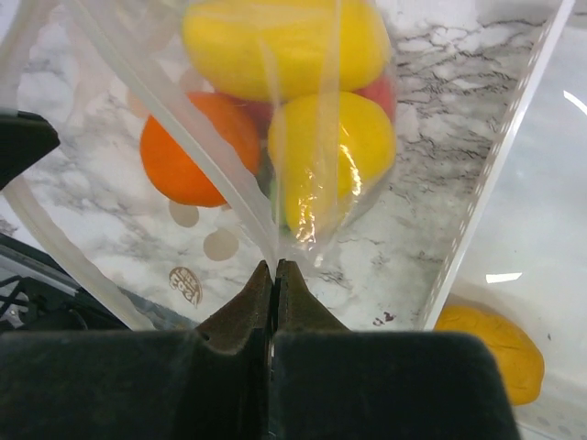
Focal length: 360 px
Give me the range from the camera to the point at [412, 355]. The camera is 0.031 m from the point at [412, 355].
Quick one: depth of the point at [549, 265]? The point at [549, 265] sits about 0.275 m away.
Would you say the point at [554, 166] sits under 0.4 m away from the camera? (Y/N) Y
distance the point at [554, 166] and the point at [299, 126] 0.195 m or so.
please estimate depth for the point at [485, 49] Close to 0.260 m.
